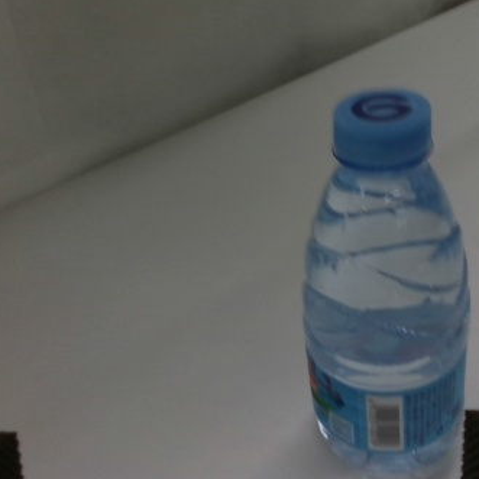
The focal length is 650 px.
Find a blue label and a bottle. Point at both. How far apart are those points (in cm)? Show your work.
Blue label: at (385, 421), depth ≈ 24.8 cm
Bottle: at (385, 288), depth ≈ 22.5 cm
Gap across the image ≈ 5.3 cm
Depth gap = 24.8 - 22.5 = 2.3 cm
Total distance = sqrt(gap across the image^2 + depth gap^2) = sqrt(5.3^2 + 2.3^2) = 5.8 cm
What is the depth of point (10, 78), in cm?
43.7
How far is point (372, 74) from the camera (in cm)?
56.6
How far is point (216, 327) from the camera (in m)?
0.365
